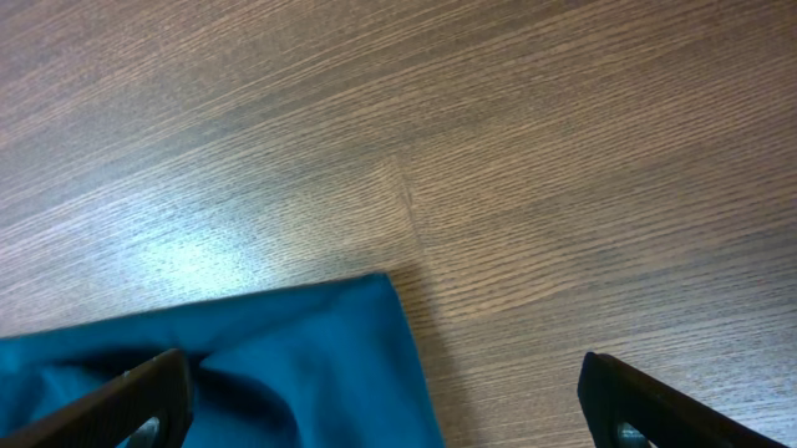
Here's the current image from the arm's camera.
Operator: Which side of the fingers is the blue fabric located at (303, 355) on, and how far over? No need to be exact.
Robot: Looks like 5 cm to the left.
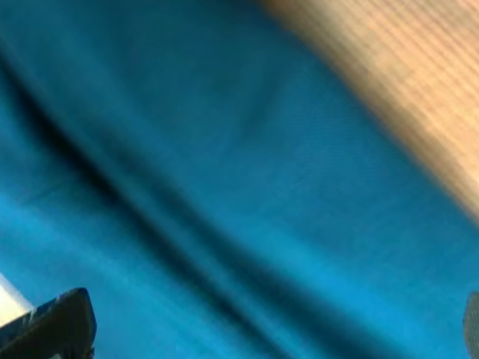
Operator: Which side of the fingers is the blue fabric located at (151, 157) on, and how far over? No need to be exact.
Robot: Looks like 5 cm to the left.
